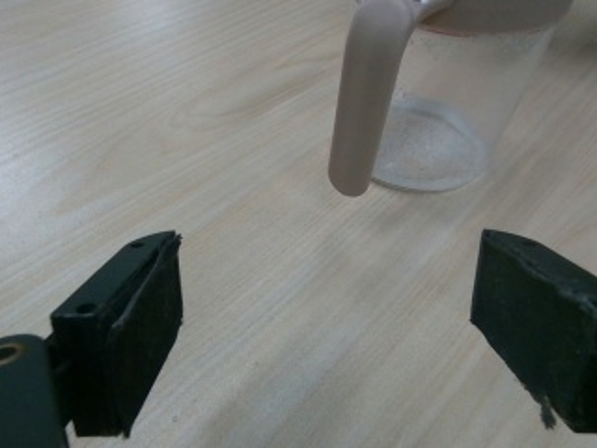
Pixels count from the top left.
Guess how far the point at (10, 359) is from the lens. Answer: about 6.1 centimetres
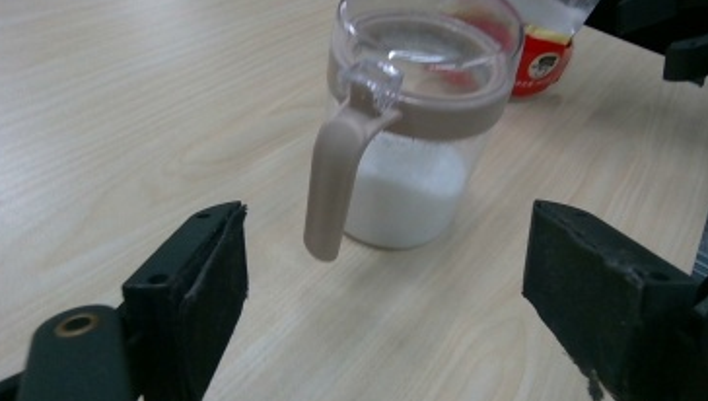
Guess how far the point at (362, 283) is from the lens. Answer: about 20.8 centimetres
